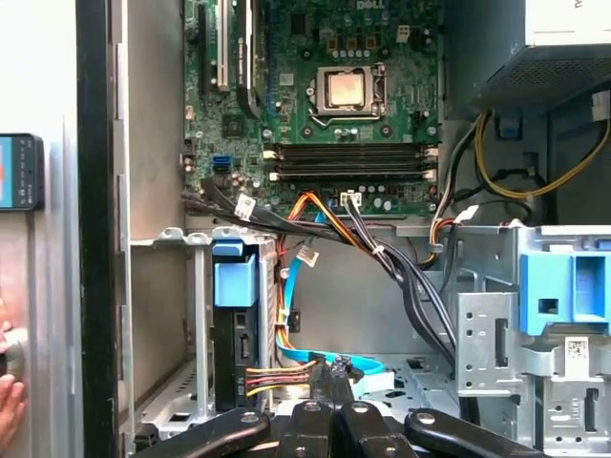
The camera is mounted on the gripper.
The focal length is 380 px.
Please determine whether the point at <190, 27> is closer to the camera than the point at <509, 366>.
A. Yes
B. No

B.

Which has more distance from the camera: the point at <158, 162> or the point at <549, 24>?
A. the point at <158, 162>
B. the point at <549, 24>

A.

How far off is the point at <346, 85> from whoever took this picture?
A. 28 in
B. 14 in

B.

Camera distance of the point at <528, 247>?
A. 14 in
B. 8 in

B.

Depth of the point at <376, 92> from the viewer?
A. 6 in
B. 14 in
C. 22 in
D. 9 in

B.

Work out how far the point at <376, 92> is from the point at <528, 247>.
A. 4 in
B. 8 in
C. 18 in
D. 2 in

B.

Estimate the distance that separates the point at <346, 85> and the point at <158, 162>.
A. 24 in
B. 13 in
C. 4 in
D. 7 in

D.

